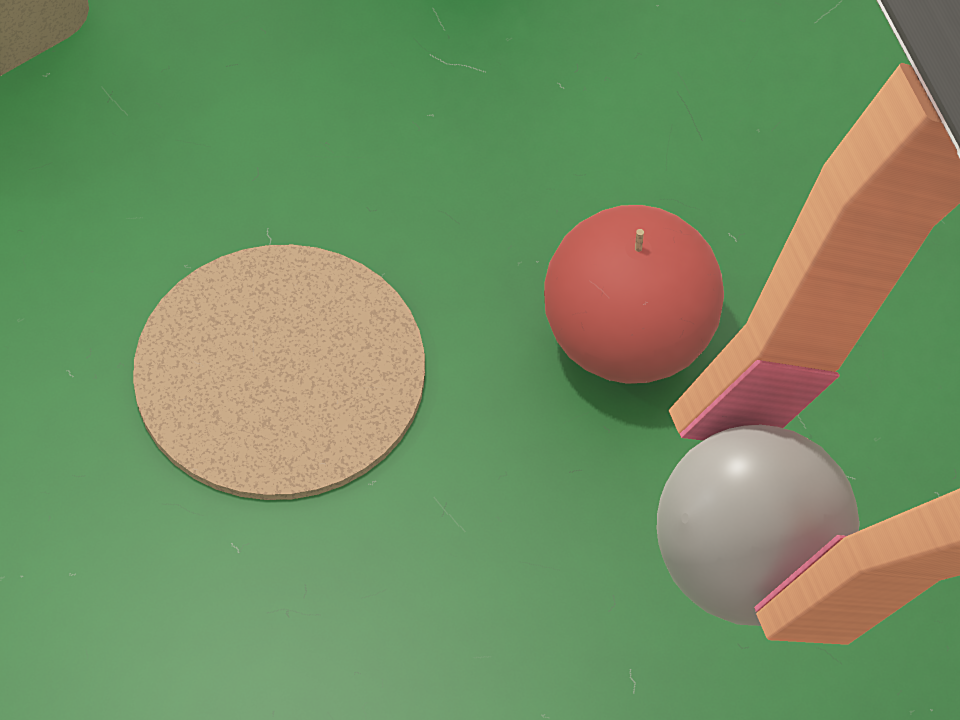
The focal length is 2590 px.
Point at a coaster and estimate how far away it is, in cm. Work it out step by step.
Pixel: (279, 372)
Edge pixels: (134, 372), (424, 372)
Size in pixels = 424 - 134 = 290 px
Actual size ≈ 10.2 cm
Depth = focal length * actual size / size in pixels = 2590 * 10.2 / 290 = 91.1 cm
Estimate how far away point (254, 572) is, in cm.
87.4
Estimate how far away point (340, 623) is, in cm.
86.4
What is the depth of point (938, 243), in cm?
94.4
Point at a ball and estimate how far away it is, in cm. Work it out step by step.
Pixel: (749, 516)
Edge pixels: (677, 584), (820, 446)
Size in pixels = sqrt((820 - 677)^2 + (584 - 446)^2) = 199 px
Actual size ≈ 3.9 cm
Depth = focal length * actual size / size in pixels = 2590 * 3.9 / 199 = 50.8 cm
